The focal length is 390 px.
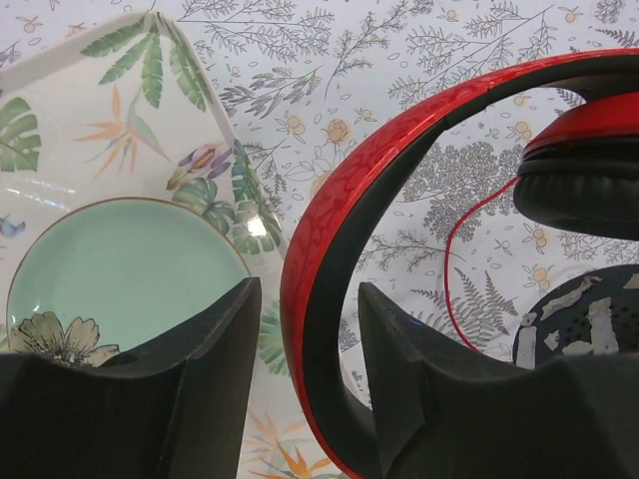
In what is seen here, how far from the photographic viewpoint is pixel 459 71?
1.127 feet

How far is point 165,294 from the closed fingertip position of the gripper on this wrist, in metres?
0.209

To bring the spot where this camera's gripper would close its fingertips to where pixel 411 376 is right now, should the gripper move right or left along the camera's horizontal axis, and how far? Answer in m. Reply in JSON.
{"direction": "right", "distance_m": 0.020}

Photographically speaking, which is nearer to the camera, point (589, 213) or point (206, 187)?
point (589, 213)

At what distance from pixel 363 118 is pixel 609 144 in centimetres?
24.2

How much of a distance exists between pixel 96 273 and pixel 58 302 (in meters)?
0.039

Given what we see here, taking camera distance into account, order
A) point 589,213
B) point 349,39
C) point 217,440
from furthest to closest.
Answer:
1. point 349,39
2. point 589,213
3. point 217,440

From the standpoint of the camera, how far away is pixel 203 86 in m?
0.331

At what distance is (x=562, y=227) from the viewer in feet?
0.465

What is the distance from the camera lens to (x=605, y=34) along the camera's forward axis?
0.347 meters

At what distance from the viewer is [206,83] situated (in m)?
0.322

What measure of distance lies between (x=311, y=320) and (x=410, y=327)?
32mm

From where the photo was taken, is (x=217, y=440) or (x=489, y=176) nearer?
(x=217, y=440)

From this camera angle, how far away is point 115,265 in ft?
1.036

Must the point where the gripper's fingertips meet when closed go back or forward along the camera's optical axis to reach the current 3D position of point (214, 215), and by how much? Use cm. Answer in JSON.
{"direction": "forward", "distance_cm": 18.3}

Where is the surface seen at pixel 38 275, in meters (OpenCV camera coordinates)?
(-0.217, 0.026, 0.308)

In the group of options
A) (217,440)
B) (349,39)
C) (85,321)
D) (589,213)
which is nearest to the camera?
(217,440)

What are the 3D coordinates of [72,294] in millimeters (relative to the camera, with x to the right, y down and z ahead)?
(-194, 42, 315)

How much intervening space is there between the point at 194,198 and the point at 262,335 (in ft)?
0.428

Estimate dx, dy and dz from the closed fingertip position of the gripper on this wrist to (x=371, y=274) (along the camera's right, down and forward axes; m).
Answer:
(0.054, 0.010, 0.194)

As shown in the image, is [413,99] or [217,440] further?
[413,99]

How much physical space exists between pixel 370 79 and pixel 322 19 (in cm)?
6.7

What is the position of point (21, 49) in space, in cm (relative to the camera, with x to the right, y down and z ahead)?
(-25.0, -16.7, 33.3)

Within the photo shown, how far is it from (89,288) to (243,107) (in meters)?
0.198

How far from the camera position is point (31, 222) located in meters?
0.328

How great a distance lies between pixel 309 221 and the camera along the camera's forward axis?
0.409 ft

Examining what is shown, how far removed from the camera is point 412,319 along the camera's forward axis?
0.103 m
